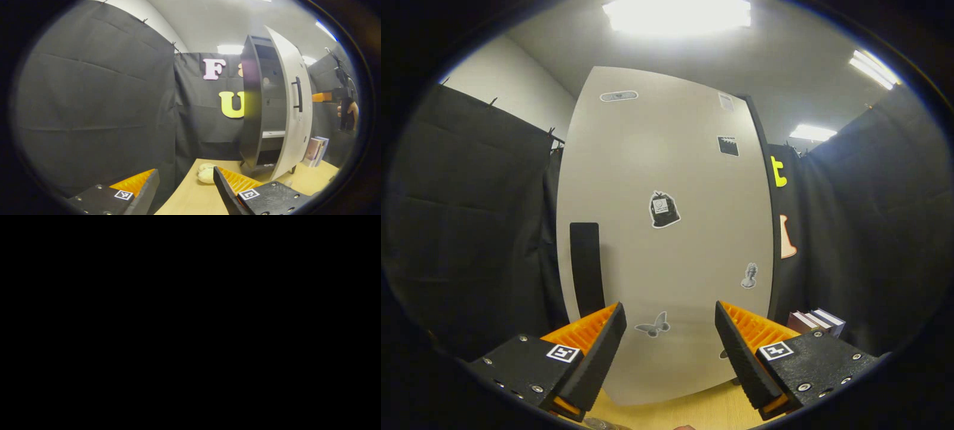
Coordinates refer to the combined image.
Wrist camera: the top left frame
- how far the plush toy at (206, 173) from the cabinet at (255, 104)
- 56.4 cm.
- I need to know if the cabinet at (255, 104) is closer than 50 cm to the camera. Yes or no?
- No.
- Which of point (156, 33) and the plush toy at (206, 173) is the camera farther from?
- Point (156, 33).
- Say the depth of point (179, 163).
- 126.9 cm.
